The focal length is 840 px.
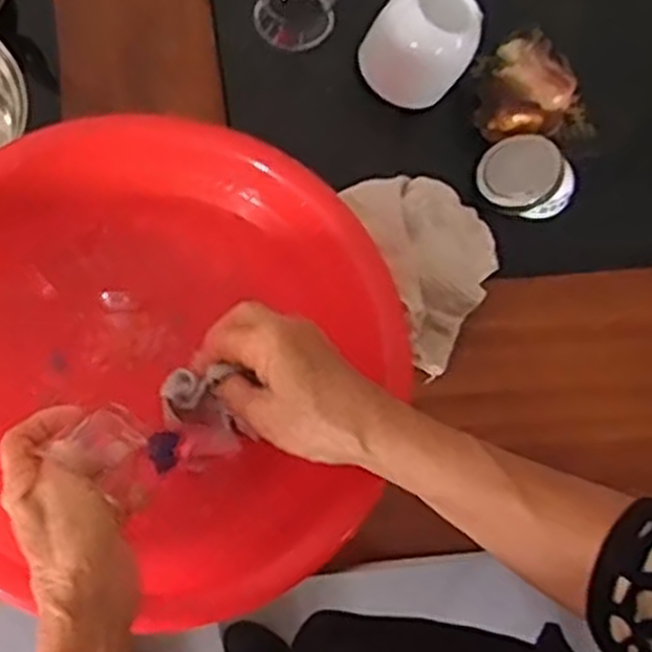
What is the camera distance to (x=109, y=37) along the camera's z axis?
26.03 inches

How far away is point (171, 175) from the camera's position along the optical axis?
541 millimetres

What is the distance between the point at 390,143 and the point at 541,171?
0.110 metres

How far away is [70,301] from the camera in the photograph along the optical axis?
0.534 metres

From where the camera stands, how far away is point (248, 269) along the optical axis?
564 millimetres

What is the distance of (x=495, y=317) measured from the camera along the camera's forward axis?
61.8cm

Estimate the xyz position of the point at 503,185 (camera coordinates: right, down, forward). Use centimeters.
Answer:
(12.2, -9.9, 66.1)

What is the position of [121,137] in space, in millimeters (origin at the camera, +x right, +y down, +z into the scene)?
(-131, -118, 527)

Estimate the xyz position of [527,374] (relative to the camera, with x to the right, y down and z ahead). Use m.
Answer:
(0.132, 0.036, 0.616)

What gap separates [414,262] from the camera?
0.599m

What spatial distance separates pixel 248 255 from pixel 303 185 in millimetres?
62

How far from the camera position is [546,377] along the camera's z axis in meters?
0.620

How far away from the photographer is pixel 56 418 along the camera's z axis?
43.1 cm

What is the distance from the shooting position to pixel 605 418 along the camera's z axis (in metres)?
0.623
